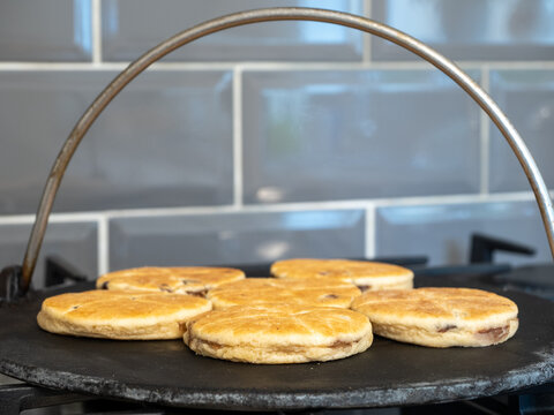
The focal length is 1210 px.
How distant is the rectangular wall tile @ (234, 238) from the golden brown welsh cake @ (278, 334) in centimeters?
=> 28.5 cm
How distant is the point at (429, 338) from the point at (376, 5) in centimeters?
=> 33.9 cm
How distant is the point at (55, 318) from the point at (374, 209) in centimeters?
=> 32.9 cm
does the rectangular wall tile @ (234, 238) sit further than 50 cm away from the lens
=> yes
How much further from the camera does the point at (376, 5) appear to be than the golden brown welsh cake @ (278, 334) in centimeters?
=> By about 29.7 cm.
Of the point at (429, 338) and the point at (374, 209), which is a longer way from the camera?
=> That would be the point at (374, 209).
